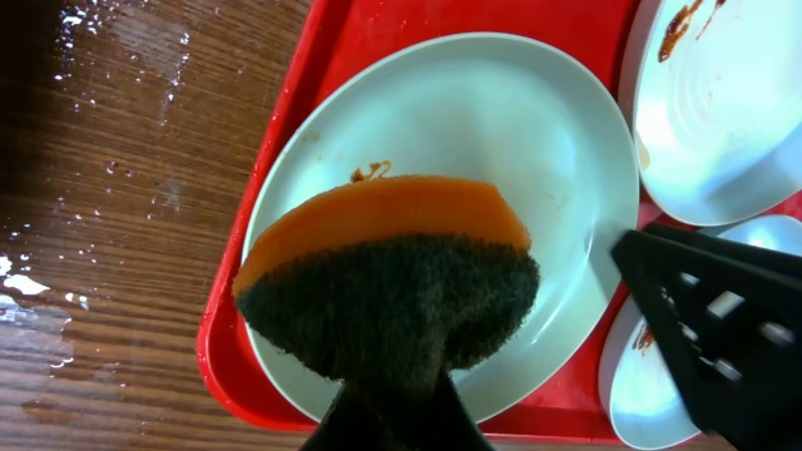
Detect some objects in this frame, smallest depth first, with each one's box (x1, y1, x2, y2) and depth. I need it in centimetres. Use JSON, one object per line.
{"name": "red tray", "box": [197, 0, 638, 443], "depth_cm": 14.3}
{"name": "white plate", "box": [244, 34, 639, 421], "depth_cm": 17.3}
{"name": "white plate", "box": [619, 0, 802, 226], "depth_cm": 22.0}
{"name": "white plate", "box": [599, 215, 802, 450], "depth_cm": 29.8}

